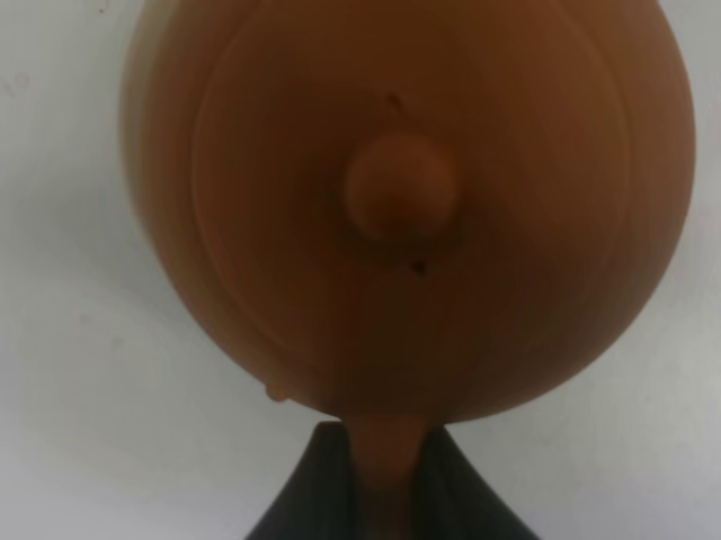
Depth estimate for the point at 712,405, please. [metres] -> Around 0.186 metres.
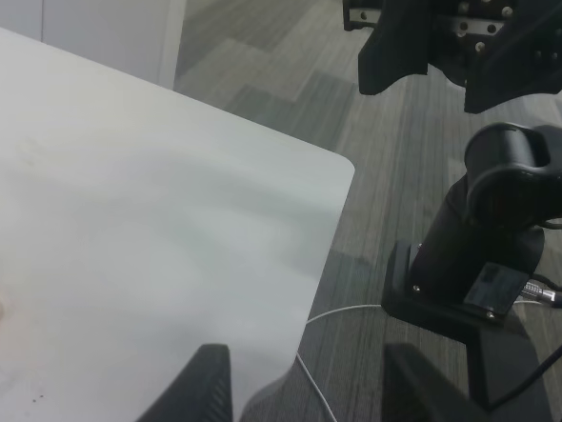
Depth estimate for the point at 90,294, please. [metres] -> Around 0.439 metres.
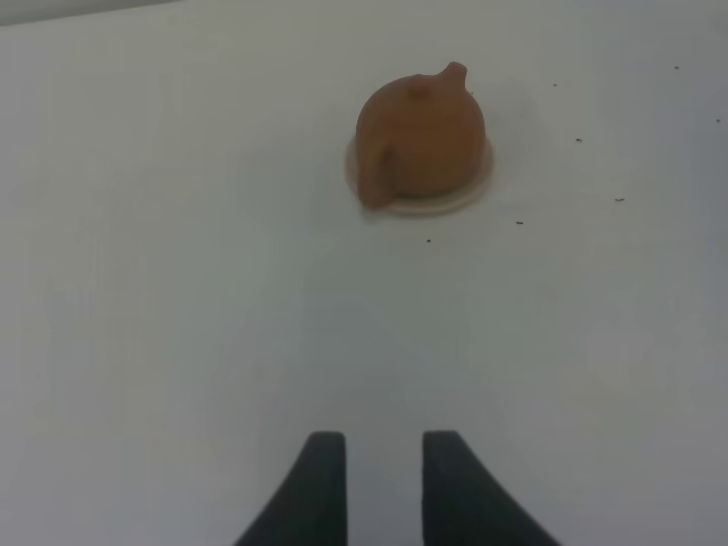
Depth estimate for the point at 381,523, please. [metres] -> Around 0.356 metres.
